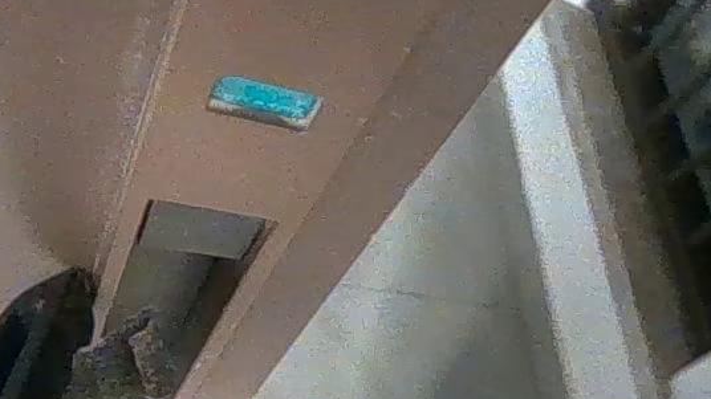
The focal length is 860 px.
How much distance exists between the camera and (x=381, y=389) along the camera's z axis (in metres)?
1.331

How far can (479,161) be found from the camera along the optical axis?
1.604m

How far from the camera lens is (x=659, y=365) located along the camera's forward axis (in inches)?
47.88

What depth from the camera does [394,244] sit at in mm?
1458

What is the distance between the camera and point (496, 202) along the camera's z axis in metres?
1.590

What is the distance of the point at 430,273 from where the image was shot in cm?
147.1

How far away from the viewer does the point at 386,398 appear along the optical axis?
1327mm

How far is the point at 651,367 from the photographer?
121.3cm

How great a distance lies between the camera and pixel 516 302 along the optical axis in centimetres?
150.5
